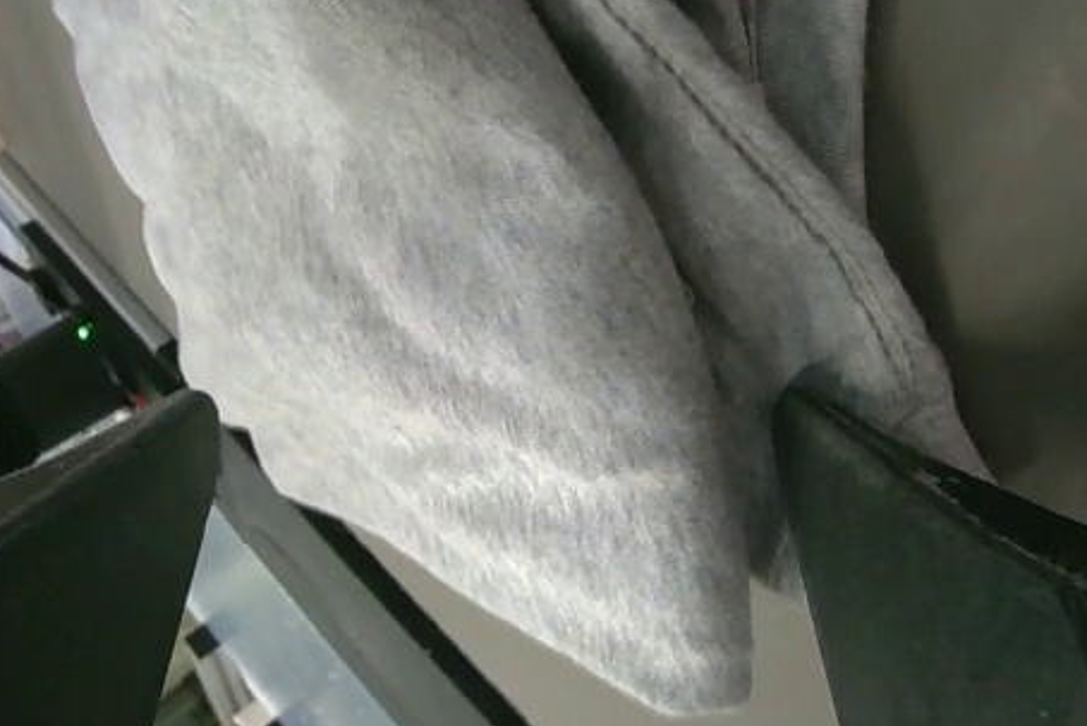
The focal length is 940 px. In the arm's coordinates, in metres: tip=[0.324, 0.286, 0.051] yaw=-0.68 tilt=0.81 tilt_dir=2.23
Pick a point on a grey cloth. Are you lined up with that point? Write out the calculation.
Grey cloth: at (463, 5)
Spot straight below the gripper: (508, 401)
Offset right in the picture ≈ -0.012 m
Offset up in the picture ≈ 0.062 m
Picture right, in the arm's axes = (cos(yaw), sin(yaw)) = (cos(-0.68), sin(-0.68)) = (0.778, -0.629)
Picture up, in the arm's axes = (-sin(yaw), cos(yaw)) = (0.629, 0.778)
Move = offset right × picture right + offset up × picture up = -0.012 × (0.778, -0.629) + 0.062 × (0.629, 0.778) = (0.030, 0.056) m
New position = tip + move = (0.324, 0.286) + (0.030, 0.056) = (0.354, 0.342) m
Distance to move = √(0.030² + 0.056²) = 0.064 m
Lined up (within 0.02 m)? 0.064 ≥ 0.02, so no
